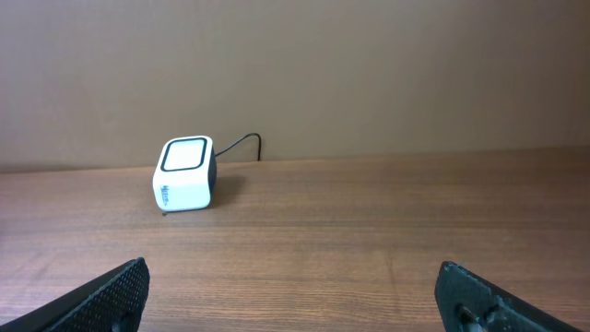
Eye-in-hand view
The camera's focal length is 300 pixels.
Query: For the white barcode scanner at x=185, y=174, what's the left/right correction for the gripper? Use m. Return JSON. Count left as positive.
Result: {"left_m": 0.171}
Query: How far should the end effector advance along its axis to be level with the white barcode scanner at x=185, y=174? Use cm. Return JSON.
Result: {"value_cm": 35.1}
